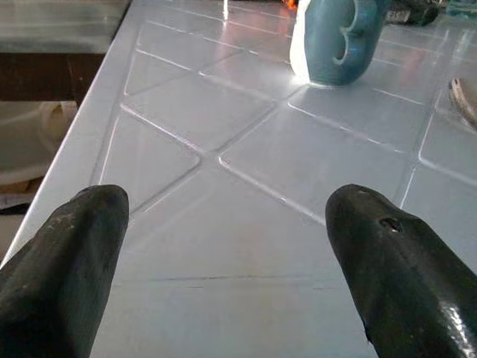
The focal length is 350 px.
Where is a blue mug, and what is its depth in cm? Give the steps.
Position in the image: (341, 13)
Opposite edges: (297, 20), (378, 36)
Size in the image = √((378 - 297)² + (36 - 20)²) = 83 px
Actual size ≈ 6.9 cm
Depth = focal length × actual size / size in the image = 350 × 6.9 / 83 = 29.1 cm
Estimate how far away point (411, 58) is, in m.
0.419
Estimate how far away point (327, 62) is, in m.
0.297
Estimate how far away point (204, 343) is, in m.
0.118
